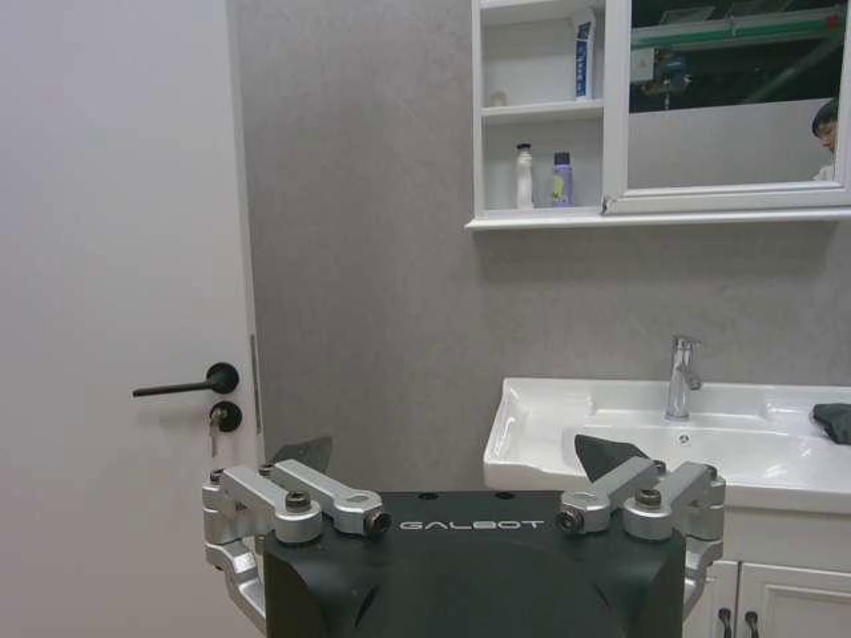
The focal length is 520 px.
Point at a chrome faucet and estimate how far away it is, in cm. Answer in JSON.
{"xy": [684, 378], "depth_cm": 111.3}
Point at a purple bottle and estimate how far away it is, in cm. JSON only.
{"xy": [563, 172], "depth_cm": 111.6}
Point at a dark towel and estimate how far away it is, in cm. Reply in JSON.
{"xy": [834, 415], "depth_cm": 103.2}
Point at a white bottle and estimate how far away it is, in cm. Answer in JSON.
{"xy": [524, 149], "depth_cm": 115.1}
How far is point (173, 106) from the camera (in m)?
0.760
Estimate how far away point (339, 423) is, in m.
1.417
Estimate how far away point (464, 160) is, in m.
1.237
